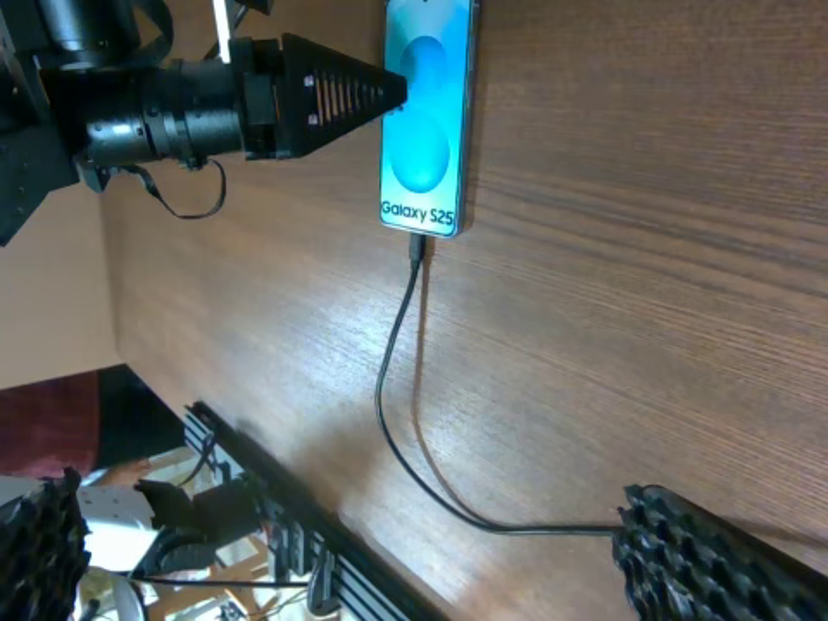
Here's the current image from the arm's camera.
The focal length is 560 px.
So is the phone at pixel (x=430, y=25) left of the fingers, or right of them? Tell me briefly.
To bring the tool in line with the phone at pixel (x=430, y=25), nudge it right.

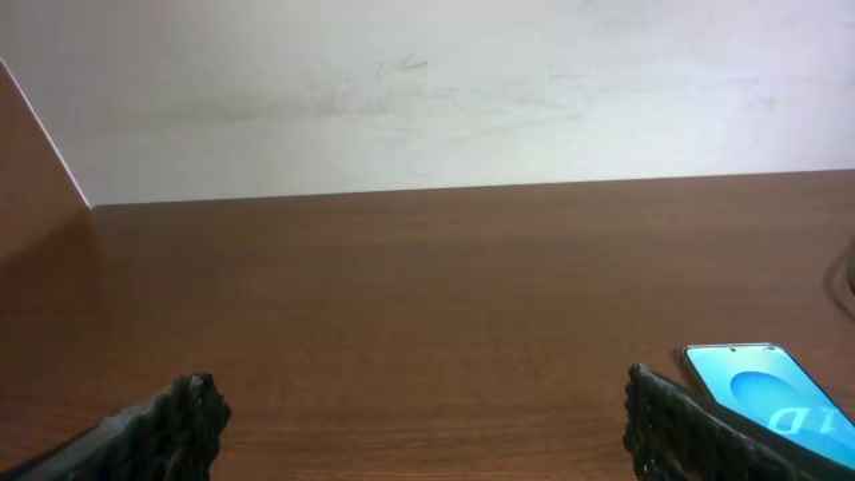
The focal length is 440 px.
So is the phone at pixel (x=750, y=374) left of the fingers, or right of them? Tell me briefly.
To bring the tool in line with the phone at pixel (x=750, y=374), nudge it right.

